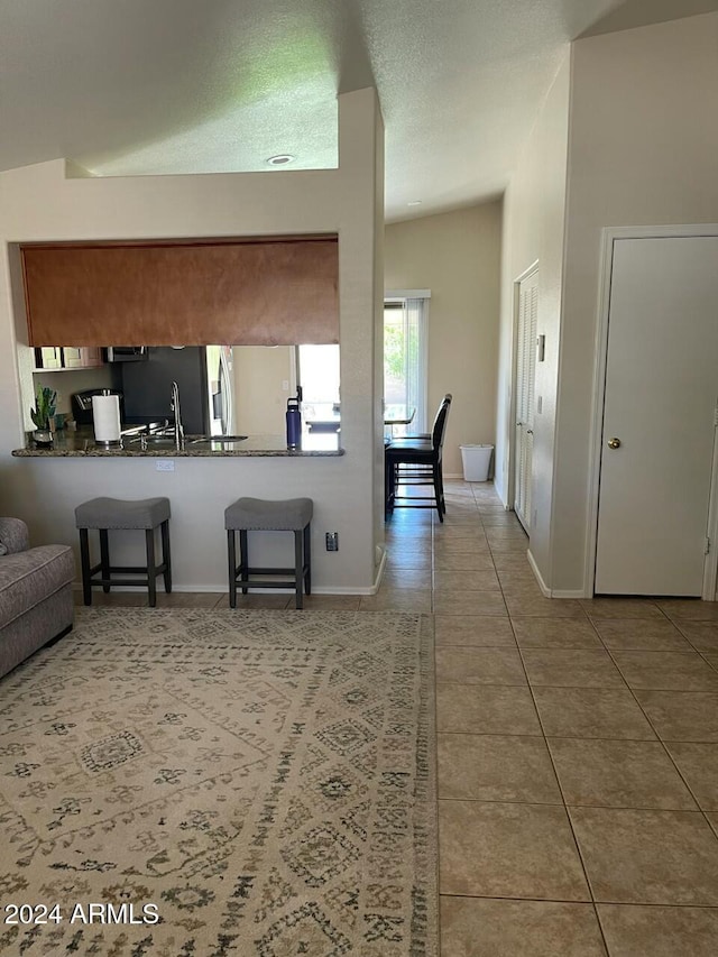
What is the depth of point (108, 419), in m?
4.410
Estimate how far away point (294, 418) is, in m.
4.221
